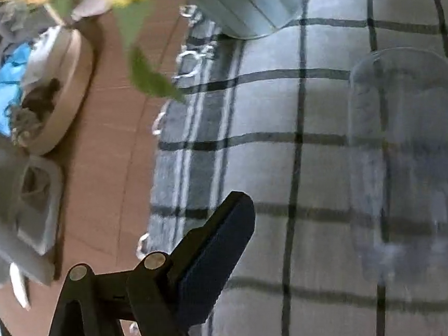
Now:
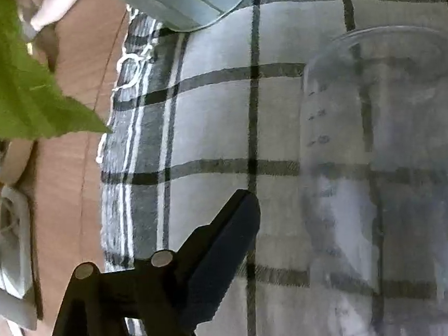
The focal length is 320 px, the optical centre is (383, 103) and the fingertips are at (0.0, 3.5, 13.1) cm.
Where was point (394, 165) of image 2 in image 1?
[400, 141]
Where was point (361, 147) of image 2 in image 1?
[379, 127]
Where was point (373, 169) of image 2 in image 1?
[386, 142]
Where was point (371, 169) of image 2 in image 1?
[385, 142]
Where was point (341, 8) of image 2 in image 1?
[367, 34]
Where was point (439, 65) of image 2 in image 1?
[433, 76]
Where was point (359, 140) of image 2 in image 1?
[378, 121]
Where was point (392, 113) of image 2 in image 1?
[400, 105]
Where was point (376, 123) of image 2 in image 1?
[390, 111]
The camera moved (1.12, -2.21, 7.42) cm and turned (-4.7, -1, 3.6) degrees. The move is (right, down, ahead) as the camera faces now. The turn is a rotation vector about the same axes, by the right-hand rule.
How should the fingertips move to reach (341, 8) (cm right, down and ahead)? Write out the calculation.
In image 1: (367, 34)
Lens distortion: small
With the camera's turn undone = (367, 34) rotated by (4.7, 1, -3.6) degrees = (367, 7)
Parallax in x = 367 - 341 = 26 px
Pixels from centre = 367 - 383 = -16 px
Depth = (focal length * move right - pixels from centre * move ahead) / parallax = (320 * 1.12 - (-16) * 7.42) / 26 = (358.4 - (-118.72)) / 26 = 477.12 / 26 = 18.4 cm
Right of the camera: about -2.5 cm
Down from the camera: about -5.7 cm
From the fingertips = (right, down, depth) - fingertips = (-2.5, -5.7, 18.4) - (0.0, 3.5, 13.1) = (-2.5, -9.2, 5.3) cm
Would the fingertips close on that exact spot? no
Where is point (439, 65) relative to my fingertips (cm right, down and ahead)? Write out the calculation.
In image 1: (433, 76)
Lens distortion: small
With the camera's turn undone = (433, 76) rotated by (4.7, 1, -3.6) degrees = (437, 46)
Parallax in y = 46 - 65 = -19 px
Pixels from centre = 46 - 103 = -57 px
Depth = (focal length * move down - pixels from centre * move ahead) / parallax = (320 * (-2.21) - (-57) * 7.42) / (-19) = (-707.2 - (-422.94)) / (-19) = -284.26 / (-19) = 15.0 cm
Right of the camera = (x - centre x) * depth / focal length = (439 - 383) * 15.0 / 320 = 2.6 cm
Down from the camera = (y - centre y) * depth / focal length = (65 - 103) * 15.0 / 320 = -1.8 cm
From the fingertips = (right, down, depth) - fingertips = (2.6, -1.8, 15.0) - (0.0, 3.5, 13.1) = (2.6, -5.3, 1.9) cm
Would the fingertips close on that exact spot? no
